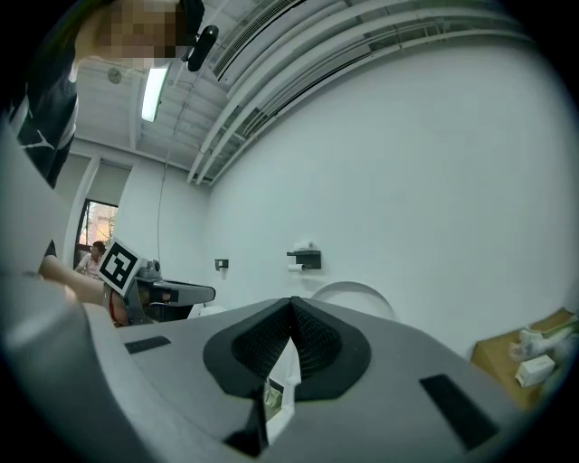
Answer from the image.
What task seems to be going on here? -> Someone seems to be handling or setting up a gripper over a pale surface, though the exact task isn't clear.
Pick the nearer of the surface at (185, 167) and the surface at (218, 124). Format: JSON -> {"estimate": "surface at (218, 124)"}
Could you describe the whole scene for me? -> This is a wide fisheye view of a room with white walls and pipes running along a white ceiling, seen over a pale grey surface with a dark gripper at the bottom. A person with a blurred face leans in at the upper left, and another person sits near a window in the background. A square black-and-white marker is on the left, and a brown box or surface with some white items on it is at the right.
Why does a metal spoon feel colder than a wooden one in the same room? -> Metal conducts heat away from your hand faster than wood does, so it feels colder even at the same temperature.
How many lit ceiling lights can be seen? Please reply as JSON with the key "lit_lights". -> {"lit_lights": 1}
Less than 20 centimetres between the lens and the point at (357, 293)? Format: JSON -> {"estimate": false}
